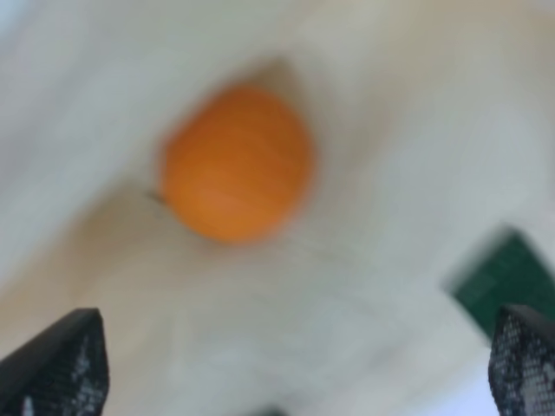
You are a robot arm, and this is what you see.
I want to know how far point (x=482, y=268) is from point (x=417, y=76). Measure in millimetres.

104 millimeters

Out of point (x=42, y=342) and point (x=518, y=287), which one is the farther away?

Point (x=518, y=287)

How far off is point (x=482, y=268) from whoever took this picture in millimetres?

273 millimeters

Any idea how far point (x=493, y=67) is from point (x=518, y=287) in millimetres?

111 millimeters

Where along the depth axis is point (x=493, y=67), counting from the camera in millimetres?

267 millimeters

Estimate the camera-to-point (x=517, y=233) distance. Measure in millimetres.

270 millimeters

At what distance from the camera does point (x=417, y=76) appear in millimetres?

274 millimeters

